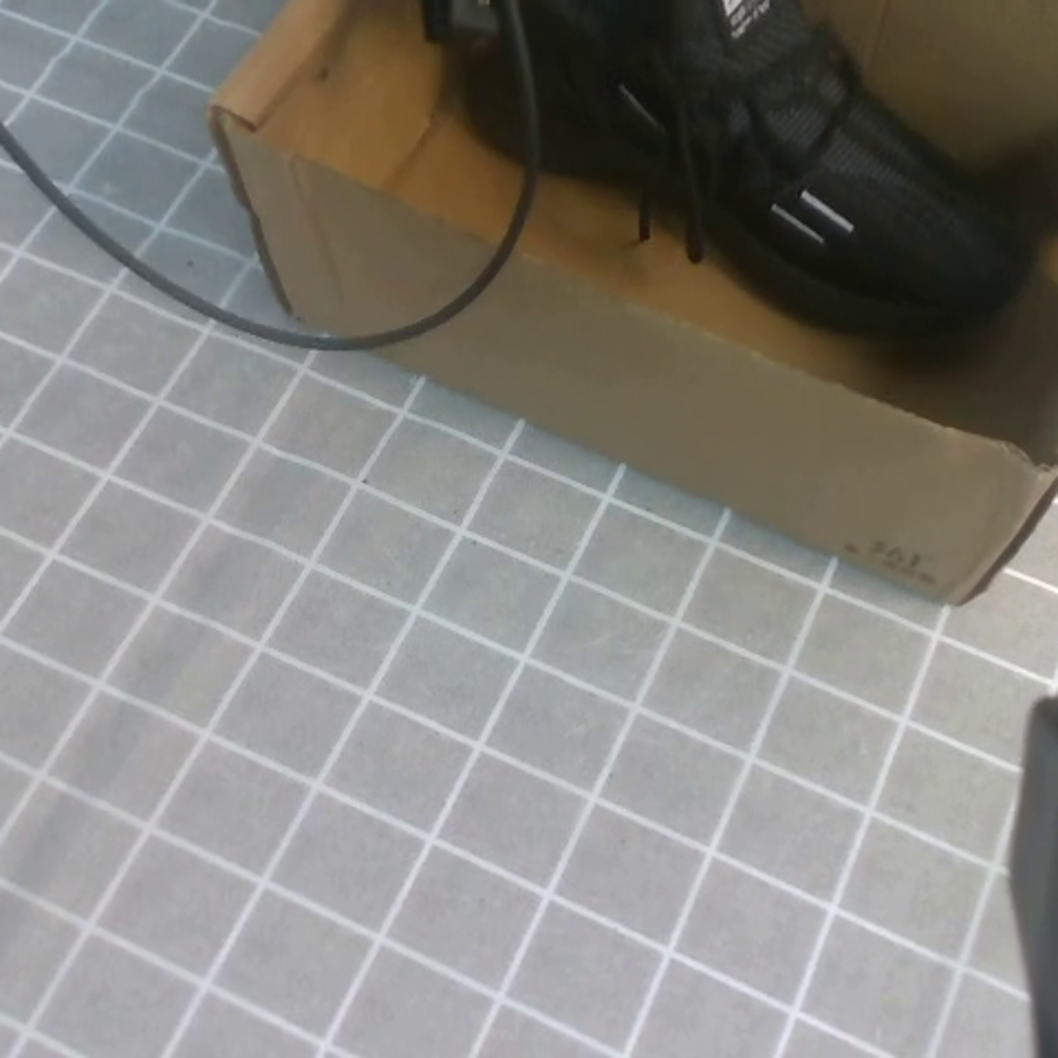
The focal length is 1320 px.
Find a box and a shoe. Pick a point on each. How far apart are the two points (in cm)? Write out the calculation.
Box: at (913, 463), depth: about 44.8 cm
Shoe: at (730, 111), depth: about 53.8 cm
Offset across the image: about 15.7 cm
Depth offset = 53.8 - 44.8 = 9.0 cm
Straight-line distance = sqrt(offset across the image^2 + depth offset^2) = sqrt(15.7^2 + 9.0^2) = 18.1 cm
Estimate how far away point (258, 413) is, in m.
0.56
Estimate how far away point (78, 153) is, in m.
0.62
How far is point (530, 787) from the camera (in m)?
0.50
